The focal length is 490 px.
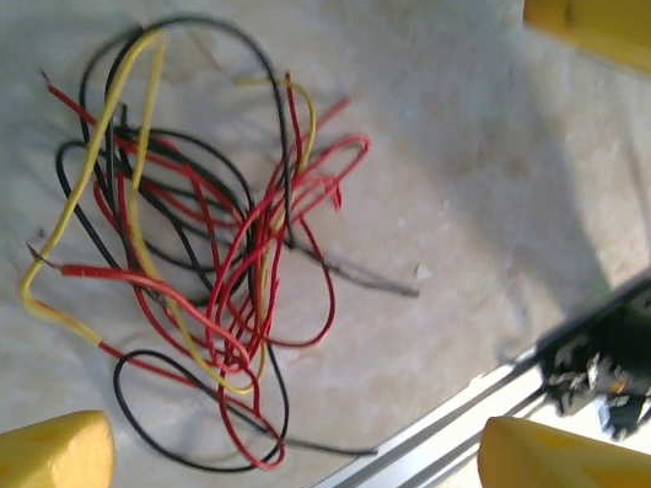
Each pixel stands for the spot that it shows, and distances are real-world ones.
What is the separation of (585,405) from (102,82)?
47.7cm

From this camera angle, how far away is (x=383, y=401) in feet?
1.123

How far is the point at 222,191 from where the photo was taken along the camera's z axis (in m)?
0.278

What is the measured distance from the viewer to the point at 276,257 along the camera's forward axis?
0.292 meters

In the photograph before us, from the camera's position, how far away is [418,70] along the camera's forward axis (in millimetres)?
359

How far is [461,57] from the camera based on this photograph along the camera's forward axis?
1.255ft

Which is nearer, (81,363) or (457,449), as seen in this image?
(81,363)

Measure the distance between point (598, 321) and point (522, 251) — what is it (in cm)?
12.3

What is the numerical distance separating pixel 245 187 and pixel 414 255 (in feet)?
0.457

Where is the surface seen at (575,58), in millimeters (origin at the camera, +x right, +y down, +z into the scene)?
(225, -167, 457)

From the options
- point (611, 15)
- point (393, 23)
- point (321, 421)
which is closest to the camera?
point (611, 15)

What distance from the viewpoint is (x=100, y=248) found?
24.2cm

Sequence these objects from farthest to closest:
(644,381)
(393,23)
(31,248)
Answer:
(644,381) → (393,23) → (31,248)

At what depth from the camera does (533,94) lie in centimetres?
42.7

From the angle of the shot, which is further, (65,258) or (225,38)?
(225,38)

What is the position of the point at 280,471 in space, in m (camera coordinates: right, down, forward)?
(-0.028, 0.145, 0.300)

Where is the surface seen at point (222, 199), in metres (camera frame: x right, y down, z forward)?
(-0.059, -0.025, 0.277)

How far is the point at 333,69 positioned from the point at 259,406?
0.725 feet

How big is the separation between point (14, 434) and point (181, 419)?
0.206m

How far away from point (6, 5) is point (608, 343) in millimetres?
521

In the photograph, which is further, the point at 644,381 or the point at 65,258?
the point at 644,381

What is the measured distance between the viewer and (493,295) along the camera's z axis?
401 millimetres

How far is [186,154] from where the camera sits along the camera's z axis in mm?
270
